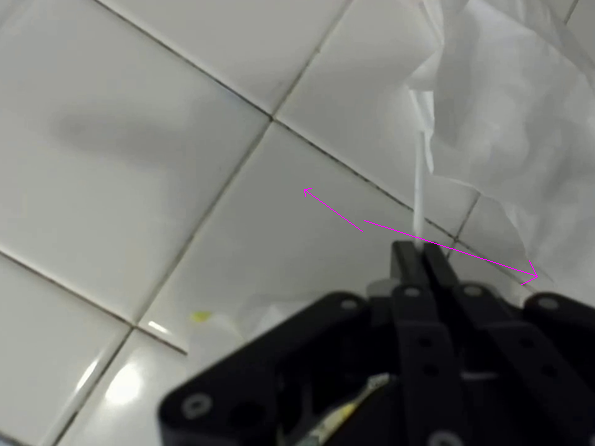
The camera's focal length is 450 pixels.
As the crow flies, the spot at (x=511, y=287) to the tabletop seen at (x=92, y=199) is 8.1 inches.
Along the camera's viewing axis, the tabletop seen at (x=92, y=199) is 7.8 inches out.
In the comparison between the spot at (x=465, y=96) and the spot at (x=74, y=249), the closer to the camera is the spot at (x=74, y=249).
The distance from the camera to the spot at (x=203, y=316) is 7.9 inches.
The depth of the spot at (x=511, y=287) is 9.1 inches.
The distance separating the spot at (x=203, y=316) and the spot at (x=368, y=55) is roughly 5.9 inches.
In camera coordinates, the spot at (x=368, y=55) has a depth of 9.1 inches.
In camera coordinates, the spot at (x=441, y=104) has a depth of 8.7 inches.
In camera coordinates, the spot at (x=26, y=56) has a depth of 7.9 inches.
